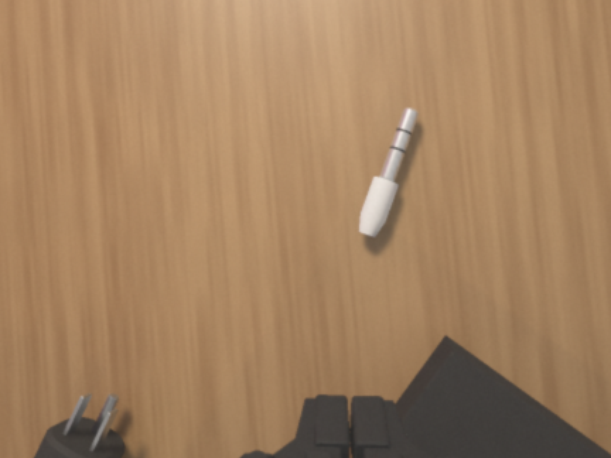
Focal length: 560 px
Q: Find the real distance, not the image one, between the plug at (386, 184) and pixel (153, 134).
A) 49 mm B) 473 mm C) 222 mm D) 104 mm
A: D
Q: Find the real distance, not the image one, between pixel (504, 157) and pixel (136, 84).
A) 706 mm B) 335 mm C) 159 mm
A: C
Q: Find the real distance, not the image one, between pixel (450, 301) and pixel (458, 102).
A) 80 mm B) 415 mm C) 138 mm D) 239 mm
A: A
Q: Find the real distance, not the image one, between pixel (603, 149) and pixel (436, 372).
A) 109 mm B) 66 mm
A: A
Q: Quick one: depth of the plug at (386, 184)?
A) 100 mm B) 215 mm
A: B
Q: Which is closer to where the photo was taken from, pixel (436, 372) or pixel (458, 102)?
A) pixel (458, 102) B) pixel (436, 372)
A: B
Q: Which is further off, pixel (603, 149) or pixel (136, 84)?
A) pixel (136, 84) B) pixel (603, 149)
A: A
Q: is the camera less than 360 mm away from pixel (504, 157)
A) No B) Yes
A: B
